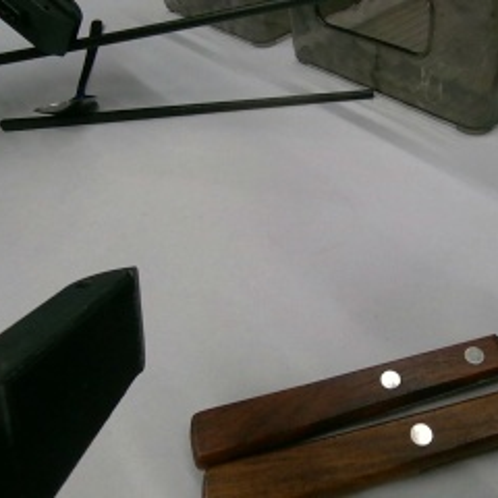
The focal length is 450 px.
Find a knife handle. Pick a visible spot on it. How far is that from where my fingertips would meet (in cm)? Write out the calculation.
Where the fingertips would meet: at (346, 275), depth ~ 11.2 cm
Knife handle: at (252, 426), depth ~ 12.8 cm
Forward = object depth - fingertip depth = 12.8 - 11.2 = 1.6 cm
Right of the fingertips ~ -2.5 cm
Down from the fingertips ~ 4.4 cm
Total distance = sqrt(forward**2 + right**2 + down**2) = sqrt(1.6**2 + (-2.5)**2 + 4.4**2) = 5.3 cm
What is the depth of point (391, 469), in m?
0.118
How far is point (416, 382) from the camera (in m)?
0.133
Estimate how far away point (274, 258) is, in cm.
18.5
